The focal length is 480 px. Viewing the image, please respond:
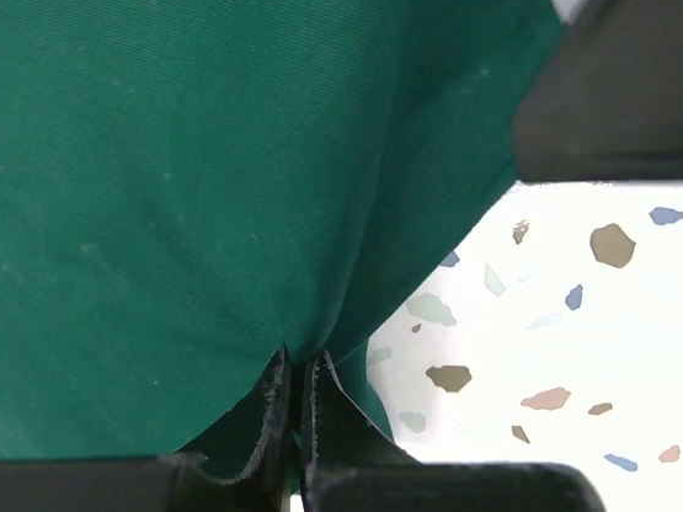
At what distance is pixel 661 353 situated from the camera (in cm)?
19.7

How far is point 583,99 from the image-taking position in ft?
0.23

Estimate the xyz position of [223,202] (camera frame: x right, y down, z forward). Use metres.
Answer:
(-0.042, -0.019, 0.170)

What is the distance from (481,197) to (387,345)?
0.276 feet

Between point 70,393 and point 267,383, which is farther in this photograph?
point 70,393

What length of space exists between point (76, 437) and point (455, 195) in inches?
8.29

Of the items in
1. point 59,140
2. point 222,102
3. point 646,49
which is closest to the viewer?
point 646,49

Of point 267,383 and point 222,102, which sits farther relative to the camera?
point 222,102

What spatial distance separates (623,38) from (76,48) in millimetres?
168

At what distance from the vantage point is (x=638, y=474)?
8.55 inches

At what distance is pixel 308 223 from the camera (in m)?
0.16

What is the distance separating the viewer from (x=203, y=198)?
173 mm

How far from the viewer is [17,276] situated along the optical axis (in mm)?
201

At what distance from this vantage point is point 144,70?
16.1 cm

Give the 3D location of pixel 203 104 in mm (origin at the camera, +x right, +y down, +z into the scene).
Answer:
(-46, -51, 161)

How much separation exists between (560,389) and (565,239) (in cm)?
6.9

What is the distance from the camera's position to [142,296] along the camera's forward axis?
19.5 centimetres

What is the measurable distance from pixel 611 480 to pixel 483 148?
0.17m

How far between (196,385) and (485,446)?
0.14 m

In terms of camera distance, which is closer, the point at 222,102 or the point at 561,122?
the point at 561,122

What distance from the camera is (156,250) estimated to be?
0.19 meters

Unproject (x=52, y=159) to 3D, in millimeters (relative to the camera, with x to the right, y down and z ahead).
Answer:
(-111, -37, 181)

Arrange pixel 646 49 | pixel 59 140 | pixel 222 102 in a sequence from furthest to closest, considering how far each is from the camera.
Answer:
pixel 59 140 > pixel 222 102 > pixel 646 49
